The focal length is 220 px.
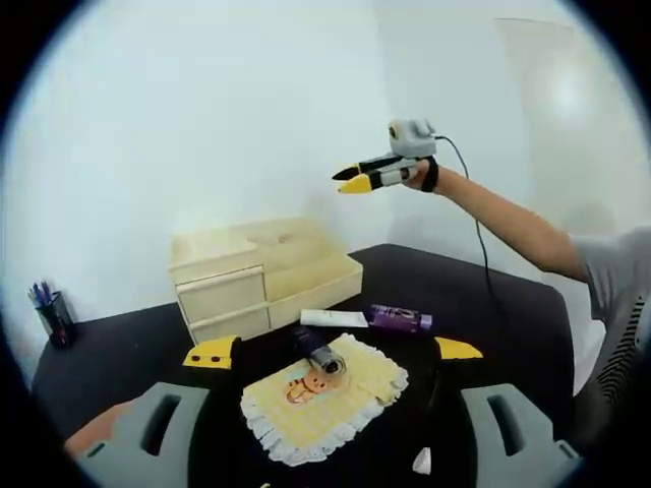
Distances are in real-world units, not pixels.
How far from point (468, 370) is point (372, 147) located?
2.499 feet

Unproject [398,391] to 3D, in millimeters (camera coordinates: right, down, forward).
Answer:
(81, 175, 201)

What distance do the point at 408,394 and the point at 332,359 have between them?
0.362 feet

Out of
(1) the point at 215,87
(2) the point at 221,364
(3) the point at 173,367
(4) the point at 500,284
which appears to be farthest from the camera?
(4) the point at 500,284

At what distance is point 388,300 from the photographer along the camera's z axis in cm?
42.7

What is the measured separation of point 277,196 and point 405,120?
1.167 feet

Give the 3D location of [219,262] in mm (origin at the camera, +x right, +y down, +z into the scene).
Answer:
(-145, 24, 255)

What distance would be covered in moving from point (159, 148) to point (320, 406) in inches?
20.60

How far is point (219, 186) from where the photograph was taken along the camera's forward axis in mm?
426

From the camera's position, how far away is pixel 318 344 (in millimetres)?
238

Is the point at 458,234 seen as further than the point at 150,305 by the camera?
Yes

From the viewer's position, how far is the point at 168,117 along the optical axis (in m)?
0.302

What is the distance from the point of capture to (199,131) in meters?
0.363

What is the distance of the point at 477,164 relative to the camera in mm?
515

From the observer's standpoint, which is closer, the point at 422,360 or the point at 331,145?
the point at 422,360

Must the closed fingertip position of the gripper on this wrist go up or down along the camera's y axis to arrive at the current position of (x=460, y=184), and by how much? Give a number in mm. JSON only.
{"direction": "up", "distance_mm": 156}

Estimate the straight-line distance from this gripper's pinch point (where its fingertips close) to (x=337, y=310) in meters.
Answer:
0.284

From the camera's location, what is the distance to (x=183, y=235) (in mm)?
390

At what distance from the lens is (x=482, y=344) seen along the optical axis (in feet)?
0.844

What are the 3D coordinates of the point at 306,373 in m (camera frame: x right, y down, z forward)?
(-0.028, 0.156, 0.225)

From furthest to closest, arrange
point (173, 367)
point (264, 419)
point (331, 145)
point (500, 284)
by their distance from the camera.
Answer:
point (331, 145)
point (500, 284)
point (173, 367)
point (264, 419)

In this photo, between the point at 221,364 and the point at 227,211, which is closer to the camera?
the point at 221,364

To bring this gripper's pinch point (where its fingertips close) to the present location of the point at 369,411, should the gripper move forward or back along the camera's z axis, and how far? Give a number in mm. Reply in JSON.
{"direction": "forward", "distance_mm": 45}

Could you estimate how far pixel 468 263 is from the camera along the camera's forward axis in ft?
1.951

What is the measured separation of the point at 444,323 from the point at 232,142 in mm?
578

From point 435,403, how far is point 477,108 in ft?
2.461

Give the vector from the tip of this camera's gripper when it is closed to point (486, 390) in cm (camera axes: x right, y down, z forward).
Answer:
(5.9, 0.2, -7.7)
